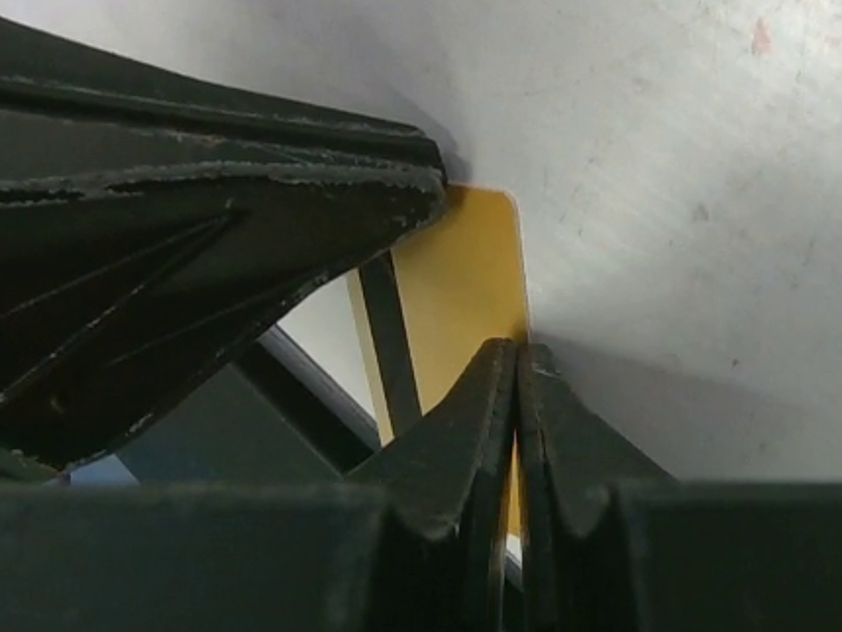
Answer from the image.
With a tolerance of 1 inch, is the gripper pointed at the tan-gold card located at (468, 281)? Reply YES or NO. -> YES
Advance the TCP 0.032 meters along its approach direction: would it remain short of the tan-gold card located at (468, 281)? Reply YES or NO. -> NO
